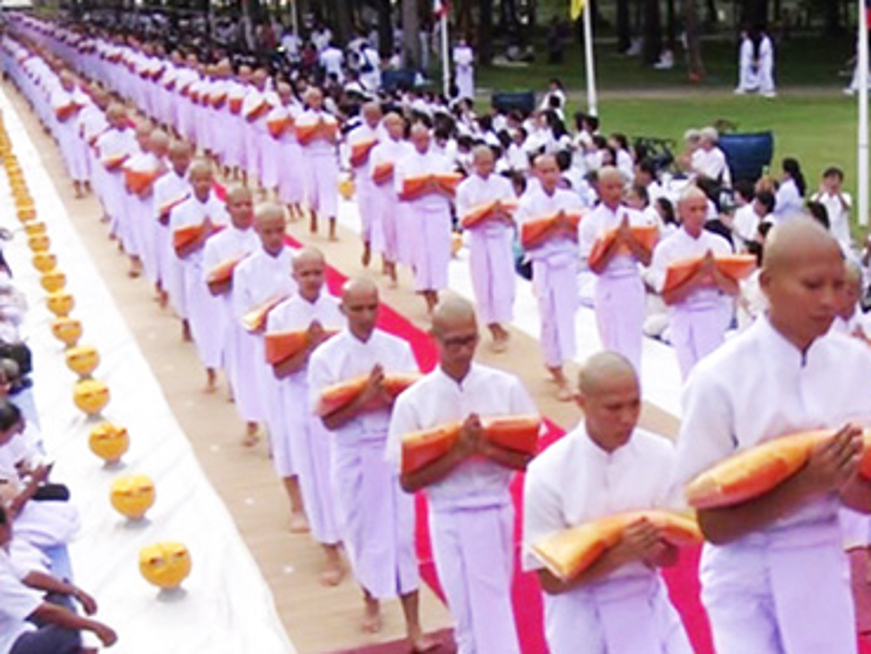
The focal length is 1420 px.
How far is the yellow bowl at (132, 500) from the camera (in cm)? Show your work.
Edge pixels: (132, 473), (132, 522)
Physical size ~ 29.8 cm
Size in the image = 522 - 473 = 49 px
Distance from the camera = focal length * physical size / size in the image = 1420 * 29.8 / 49 = 863.6 cm
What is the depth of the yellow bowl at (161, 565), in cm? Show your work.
Edge pixels: (137, 564), (192, 564)
Physical size ~ 29.5 cm
Size in the image = 192 - 137 = 55 px
Distance from the camera = focal length * physical size / size in the image = 1420 * 29.5 / 55 = 761.6 cm
